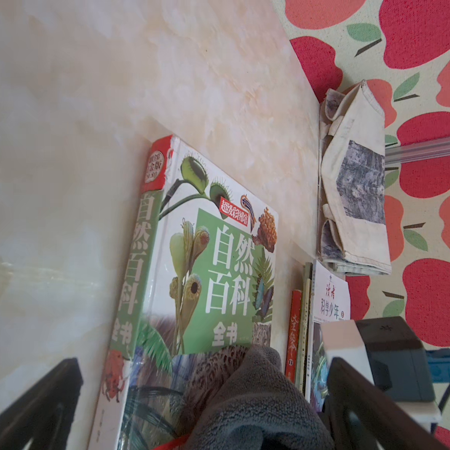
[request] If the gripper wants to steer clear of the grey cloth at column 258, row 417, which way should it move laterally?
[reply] Left.
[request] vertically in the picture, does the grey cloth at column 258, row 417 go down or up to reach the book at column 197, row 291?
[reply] Up.
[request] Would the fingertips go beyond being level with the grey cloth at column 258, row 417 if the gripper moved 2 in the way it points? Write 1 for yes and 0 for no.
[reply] 1
